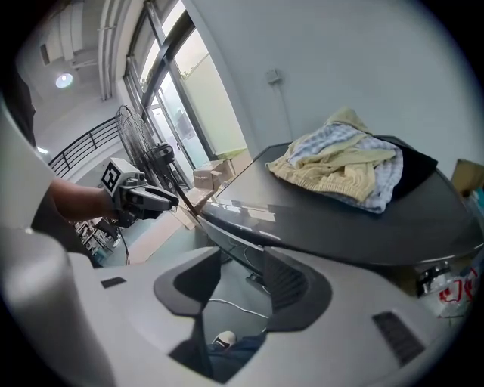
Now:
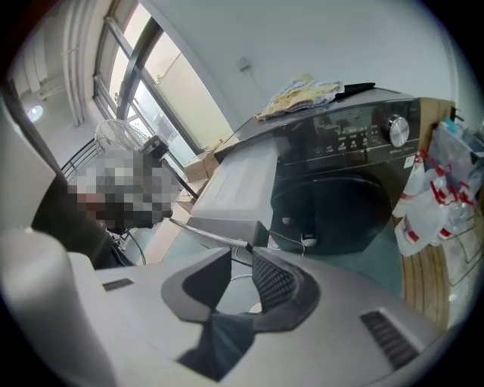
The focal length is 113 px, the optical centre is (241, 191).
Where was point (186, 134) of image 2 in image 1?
[202, 136]
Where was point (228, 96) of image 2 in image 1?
[249, 110]
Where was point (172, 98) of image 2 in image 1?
[194, 97]
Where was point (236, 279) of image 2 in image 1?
[215, 301]
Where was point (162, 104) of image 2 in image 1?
[184, 101]
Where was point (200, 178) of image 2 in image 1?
[206, 187]
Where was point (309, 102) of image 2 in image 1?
[352, 199]
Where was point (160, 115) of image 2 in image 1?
[181, 111]
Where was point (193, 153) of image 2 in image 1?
[207, 156]
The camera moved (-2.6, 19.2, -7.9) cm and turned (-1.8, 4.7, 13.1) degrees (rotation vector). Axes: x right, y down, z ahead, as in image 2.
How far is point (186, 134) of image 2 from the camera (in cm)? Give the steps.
Same point in image 1: (202, 136)
Lens distortion: too large to triangulate
Estimated depth ≈ 162.4 cm
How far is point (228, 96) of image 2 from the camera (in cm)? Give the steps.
Same point in image 1: (249, 110)
Lens distortion: too large to triangulate
Estimated depth ≈ 80.4 cm
